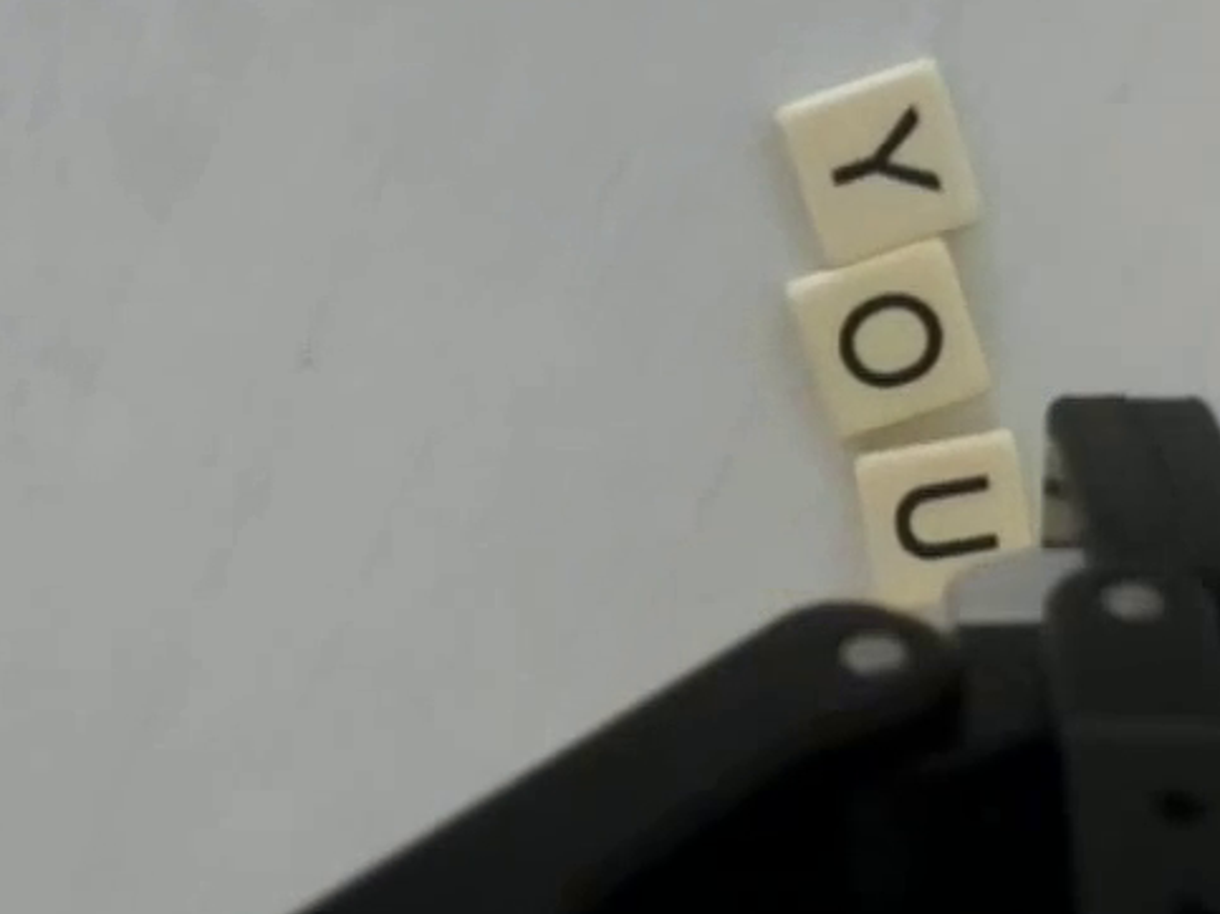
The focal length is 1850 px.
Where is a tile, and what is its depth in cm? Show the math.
Location: (870, 130)
Edges: (855, 83), (907, 244)
Size in pixels = √((907 - 855)² + (244 - 83)²) = 169 px
True size ≈ 1.9 cm
Depth = focal length × true size / size in pixels = 1850 × 1.9 / 169 = 20.8 cm
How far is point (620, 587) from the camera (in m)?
0.212
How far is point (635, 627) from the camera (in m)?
0.213
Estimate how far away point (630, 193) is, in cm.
20.5
